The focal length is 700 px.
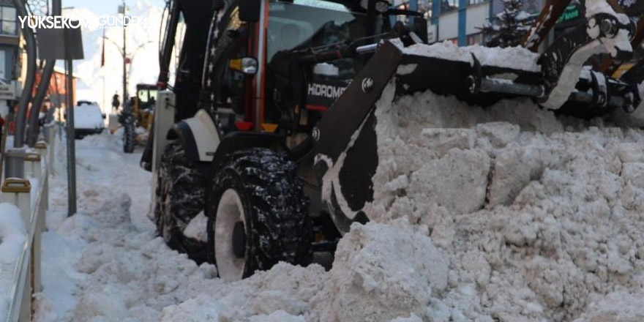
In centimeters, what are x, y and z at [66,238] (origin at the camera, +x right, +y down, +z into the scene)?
(-239, 73, 657)

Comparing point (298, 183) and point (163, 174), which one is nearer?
point (298, 183)

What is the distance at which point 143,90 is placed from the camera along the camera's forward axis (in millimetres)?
22781

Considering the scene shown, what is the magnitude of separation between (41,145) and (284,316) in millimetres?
6079

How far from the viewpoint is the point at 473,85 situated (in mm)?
3764

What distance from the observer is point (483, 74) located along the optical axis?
3848mm

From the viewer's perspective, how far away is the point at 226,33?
6109mm

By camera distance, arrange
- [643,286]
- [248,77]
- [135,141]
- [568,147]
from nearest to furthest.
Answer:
[643,286] < [568,147] < [248,77] < [135,141]

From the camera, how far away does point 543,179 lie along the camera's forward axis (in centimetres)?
330

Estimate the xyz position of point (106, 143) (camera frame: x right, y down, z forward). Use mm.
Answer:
(-7742, -644, 25250)

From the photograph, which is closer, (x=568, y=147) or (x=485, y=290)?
(x=485, y=290)

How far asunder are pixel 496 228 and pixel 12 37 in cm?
2848

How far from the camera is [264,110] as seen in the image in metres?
5.50

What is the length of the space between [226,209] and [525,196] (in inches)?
89.3

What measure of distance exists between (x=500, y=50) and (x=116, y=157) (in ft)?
56.9

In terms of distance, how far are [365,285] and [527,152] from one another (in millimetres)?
1125

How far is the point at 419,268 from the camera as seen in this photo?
2.95 m

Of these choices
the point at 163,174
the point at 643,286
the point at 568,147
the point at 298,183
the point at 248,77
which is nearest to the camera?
the point at 643,286

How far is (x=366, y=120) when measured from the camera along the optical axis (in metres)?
3.91

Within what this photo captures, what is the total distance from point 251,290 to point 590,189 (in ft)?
5.64

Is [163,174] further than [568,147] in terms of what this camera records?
Yes

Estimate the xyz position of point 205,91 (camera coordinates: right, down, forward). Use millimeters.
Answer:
(-1099, -658, 6621)

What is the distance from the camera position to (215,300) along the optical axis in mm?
3367
